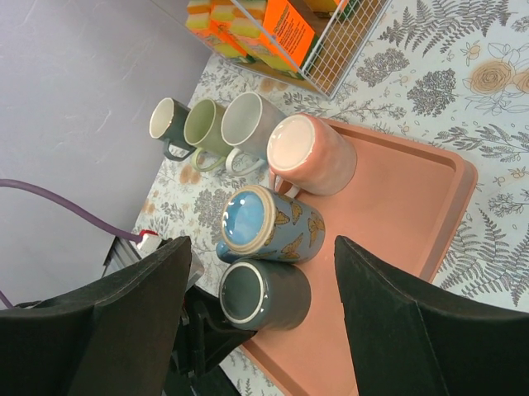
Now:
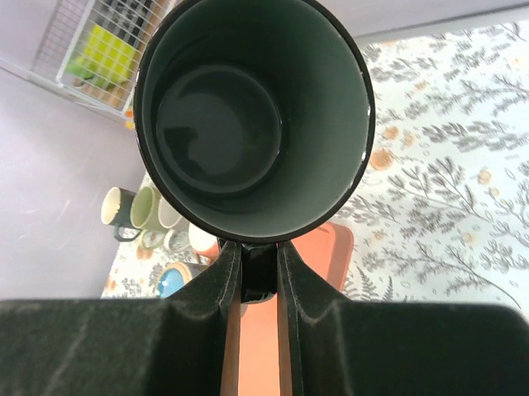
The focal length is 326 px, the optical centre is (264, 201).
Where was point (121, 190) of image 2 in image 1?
[175, 101]
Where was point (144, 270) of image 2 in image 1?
[188, 195]
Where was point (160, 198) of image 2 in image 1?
[224, 111]
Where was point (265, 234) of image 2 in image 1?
moved
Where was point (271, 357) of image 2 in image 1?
hidden
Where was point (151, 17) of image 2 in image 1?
out of view
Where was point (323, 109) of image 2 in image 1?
out of view
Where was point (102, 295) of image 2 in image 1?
[137, 218]
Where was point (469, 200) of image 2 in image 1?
out of view
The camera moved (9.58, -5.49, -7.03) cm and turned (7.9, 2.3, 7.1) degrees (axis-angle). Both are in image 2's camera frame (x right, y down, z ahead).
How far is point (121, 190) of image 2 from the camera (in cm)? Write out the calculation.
Match in image 1: (175, 101)
Lens distortion: small
Corrected for the turn = (175, 101) rotated by (-7.9, -2.3, -7.1) degrees = (155, 160)
Parallax in x = 155 - 121 = 34 px
Pixels from centre = 155 - 264 = -109 px
Depth = (focal length · move right - pixels from centre · move ahead) / parallax = (326 · 9.58 - (-109) · (-7.03)) / 34 = (3123.08 - 766.27) / 34 = 2356.81 / 34 = 69.3 cm
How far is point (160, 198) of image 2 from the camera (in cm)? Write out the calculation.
Match in image 1: (224, 111)
Lens distortion: small
Corrected for the turn = (224, 111) rotated by (-7.9, -2.3, -7.1) degrees = (204, 164)
Parallax in x = 204 - 160 = 44 px
Pixels from centre = 204 - 264 = -60 px
Depth = (focal length · move right - pixels from centre · move ahead) / parallax = (326 · 9.58 - (-60) · (-7.03)) / 44 = (3123.08 - 421.8) / 44 = 2701.28 / 44 = 61.4 cm
